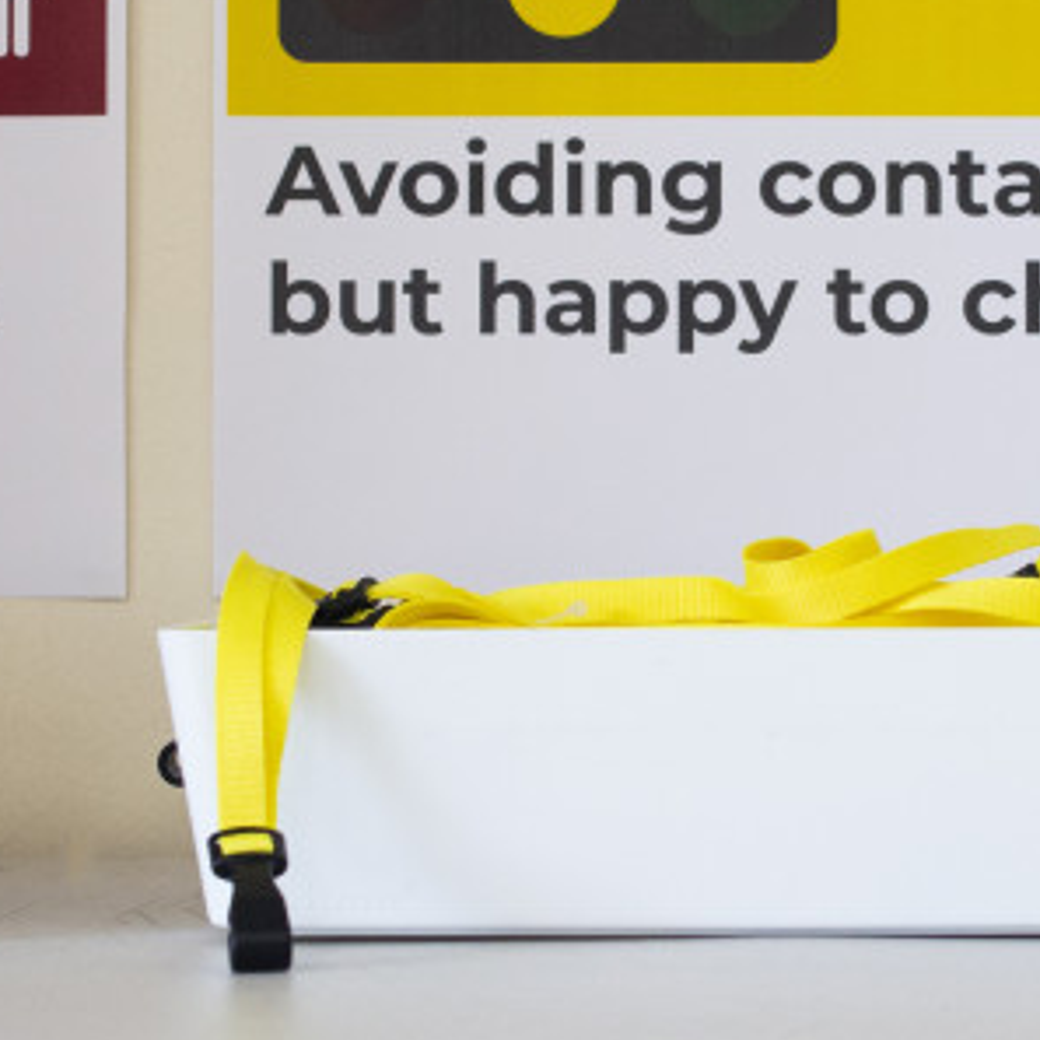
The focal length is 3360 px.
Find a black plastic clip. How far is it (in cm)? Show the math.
Pixel: (253, 901)
Edges: (243, 828), (264, 968)
Size in pixels = sqrt((264 - 243)**2 + (968 - 828)**2) = 142 px
Real size ~ 2.9 cm
Depth = focal length * real size / size in pixels = 3360 * 2.9 / 142 = 68.6 cm
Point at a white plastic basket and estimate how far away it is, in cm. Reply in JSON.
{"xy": [824, 782], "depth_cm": 70.7}
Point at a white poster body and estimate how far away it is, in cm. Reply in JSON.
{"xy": [796, 236], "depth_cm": 85.8}
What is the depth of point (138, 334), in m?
0.862
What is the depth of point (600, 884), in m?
0.710
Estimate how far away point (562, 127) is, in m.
0.861
